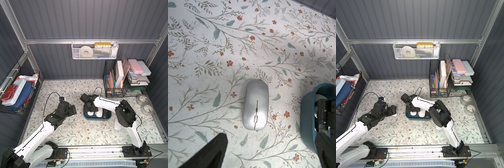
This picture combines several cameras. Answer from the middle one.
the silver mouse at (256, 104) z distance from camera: 21.4 cm
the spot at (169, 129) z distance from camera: 21.4 cm
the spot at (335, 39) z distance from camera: 34.0 cm
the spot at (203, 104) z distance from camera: 23.1 cm
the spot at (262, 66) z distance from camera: 27.1 cm
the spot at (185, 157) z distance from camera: 20.3 cm
